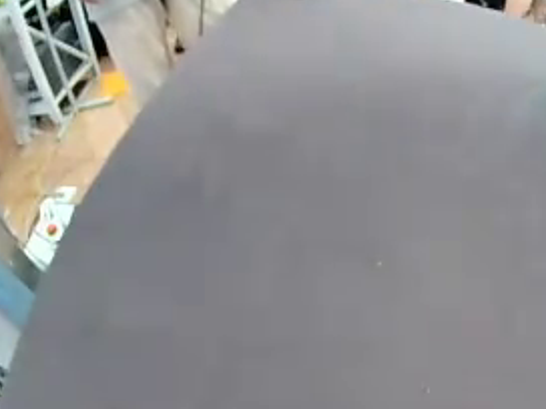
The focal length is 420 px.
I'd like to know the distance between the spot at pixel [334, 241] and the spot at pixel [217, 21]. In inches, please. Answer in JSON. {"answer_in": 22.2}
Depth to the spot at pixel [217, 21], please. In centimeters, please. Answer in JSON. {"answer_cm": 77.4}
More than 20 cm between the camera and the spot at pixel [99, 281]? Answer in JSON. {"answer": true}
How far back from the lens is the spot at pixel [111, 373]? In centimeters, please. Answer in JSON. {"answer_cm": 35.7}
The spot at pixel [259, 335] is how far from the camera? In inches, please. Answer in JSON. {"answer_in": 14.3}
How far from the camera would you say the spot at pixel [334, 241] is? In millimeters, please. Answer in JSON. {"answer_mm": 419}
